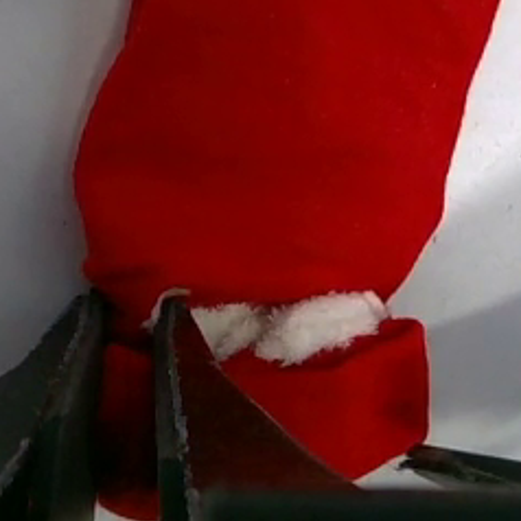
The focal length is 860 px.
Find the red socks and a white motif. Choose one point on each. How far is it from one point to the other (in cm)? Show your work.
Red socks: pixel (344, 14), depth ≈ 14.9 cm
White motif: pixel (290, 327), depth ≈ 16.4 cm
Offset across the image ≈ 5.7 cm
Depth offset = 16.4 − 14.9 = 1.5 cm
Total distance = √(offset across the image² + depth offset²) = √(5.7² + 1.5²) = 5.9 cm
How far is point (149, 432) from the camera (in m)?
0.148
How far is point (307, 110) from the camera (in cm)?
15.0
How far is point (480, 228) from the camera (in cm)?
20.4
